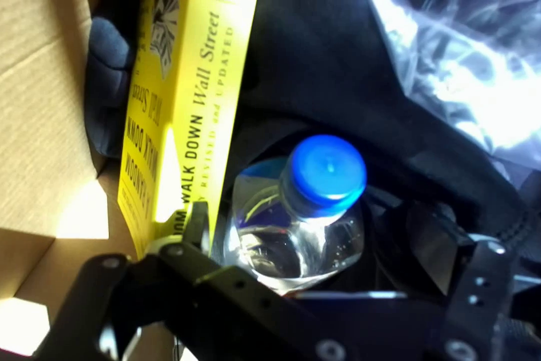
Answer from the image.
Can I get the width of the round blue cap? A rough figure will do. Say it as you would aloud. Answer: thirty millimetres
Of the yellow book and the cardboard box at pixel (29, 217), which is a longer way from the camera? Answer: the cardboard box
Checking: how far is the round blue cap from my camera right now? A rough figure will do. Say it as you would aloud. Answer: one hundred forty-five millimetres
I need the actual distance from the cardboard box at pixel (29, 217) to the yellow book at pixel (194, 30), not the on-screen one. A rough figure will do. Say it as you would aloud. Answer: one hundred seventy-seven millimetres
